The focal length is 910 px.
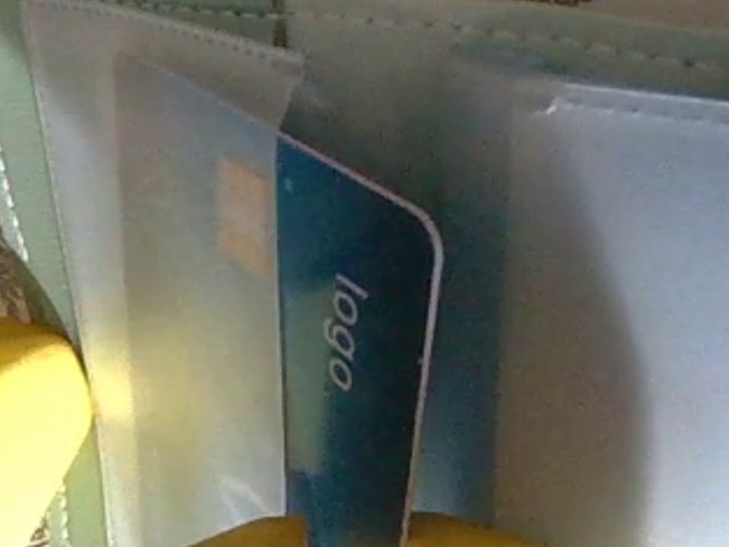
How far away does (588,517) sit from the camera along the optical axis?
85 mm

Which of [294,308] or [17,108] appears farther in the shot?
[17,108]

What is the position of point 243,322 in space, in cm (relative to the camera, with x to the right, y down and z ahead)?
(-1.4, 0.5, 10.2)

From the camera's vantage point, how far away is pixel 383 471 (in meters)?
0.088

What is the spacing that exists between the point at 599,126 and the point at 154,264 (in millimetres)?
63

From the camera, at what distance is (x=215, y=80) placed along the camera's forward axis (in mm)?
95

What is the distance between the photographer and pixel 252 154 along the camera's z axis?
9.1cm

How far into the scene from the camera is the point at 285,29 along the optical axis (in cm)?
9.3

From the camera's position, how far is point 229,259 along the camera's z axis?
101 millimetres

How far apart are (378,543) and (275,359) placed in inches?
0.85

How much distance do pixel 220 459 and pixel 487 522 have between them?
40 millimetres

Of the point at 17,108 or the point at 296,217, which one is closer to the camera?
the point at 296,217

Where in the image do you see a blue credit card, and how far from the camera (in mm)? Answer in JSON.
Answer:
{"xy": [357, 331], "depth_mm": 85}

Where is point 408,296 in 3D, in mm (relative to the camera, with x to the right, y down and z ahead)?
(4, 2, 79)

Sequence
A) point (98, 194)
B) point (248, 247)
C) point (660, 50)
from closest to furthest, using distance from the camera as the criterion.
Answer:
point (660, 50), point (248, 247), point (98, 194)

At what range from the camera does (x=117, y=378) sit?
133 millimetres

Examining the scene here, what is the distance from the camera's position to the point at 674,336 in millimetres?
74
